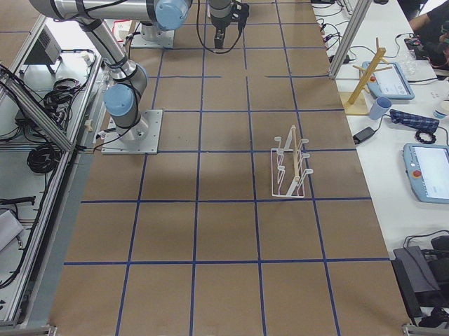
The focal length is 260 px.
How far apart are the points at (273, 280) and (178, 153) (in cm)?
65.2
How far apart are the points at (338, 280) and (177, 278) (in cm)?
56.9
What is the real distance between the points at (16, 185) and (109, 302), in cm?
145.1
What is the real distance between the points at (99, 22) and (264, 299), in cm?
111.3
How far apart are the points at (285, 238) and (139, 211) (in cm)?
58.6
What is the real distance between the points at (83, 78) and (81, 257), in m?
1.934
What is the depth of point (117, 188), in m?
1.088
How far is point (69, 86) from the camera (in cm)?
228.7
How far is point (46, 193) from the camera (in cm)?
177.8
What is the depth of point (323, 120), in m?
1.263
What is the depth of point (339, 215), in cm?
102.6
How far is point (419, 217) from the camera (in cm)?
109.8
